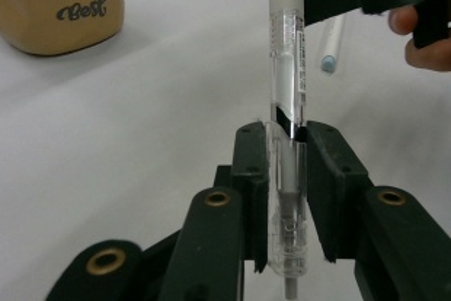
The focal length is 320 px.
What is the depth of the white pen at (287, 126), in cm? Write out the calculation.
Physical size ≈ 1.0 cm
Opposite edges: (268, 126), (304, 126)
Size in the image = 304 - 268 = 36 px
Depth = focal length · physical size / size in the image = 320 · 1.0 / 36 = 8.9 cm
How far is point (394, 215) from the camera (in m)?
0.062
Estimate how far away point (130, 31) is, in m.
0.252
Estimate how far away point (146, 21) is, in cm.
26.6
